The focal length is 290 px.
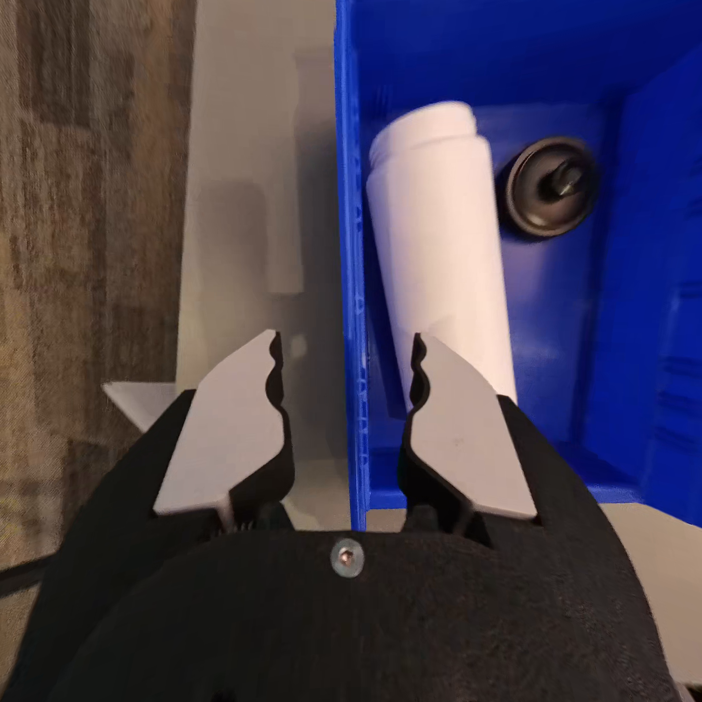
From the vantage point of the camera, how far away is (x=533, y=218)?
0.665 ft

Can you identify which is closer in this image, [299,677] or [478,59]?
[299,677]

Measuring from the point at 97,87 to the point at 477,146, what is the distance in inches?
48.36

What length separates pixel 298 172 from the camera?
216 mm

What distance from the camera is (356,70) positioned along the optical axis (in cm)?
16.4

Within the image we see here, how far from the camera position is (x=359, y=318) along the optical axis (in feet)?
0.511

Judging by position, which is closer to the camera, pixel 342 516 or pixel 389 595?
pixel 389 595

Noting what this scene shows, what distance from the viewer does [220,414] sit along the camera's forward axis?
0.082 m

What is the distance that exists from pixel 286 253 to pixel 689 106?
25.9 cm

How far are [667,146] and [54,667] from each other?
1.051 feet

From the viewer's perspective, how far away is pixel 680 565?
0.910 ft

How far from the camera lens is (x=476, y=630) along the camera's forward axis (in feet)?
0.138

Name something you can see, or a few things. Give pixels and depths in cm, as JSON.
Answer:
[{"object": "grey bench", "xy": [243, 152], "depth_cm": 21.4}, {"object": "white bottle", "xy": [437, 235], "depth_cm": 16.0}, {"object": "black lid", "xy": [548, 192], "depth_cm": 19.7}, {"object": "blue bin", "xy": [349, 265], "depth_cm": 12.6}]

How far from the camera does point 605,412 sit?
232 millimetres

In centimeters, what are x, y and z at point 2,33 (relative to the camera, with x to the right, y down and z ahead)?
(-97.0, -88.3, 82.0)

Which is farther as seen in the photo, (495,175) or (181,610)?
(495,175)

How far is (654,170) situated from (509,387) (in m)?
0.166

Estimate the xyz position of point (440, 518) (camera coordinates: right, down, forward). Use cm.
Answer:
(2.1, 3.9, 6.9)
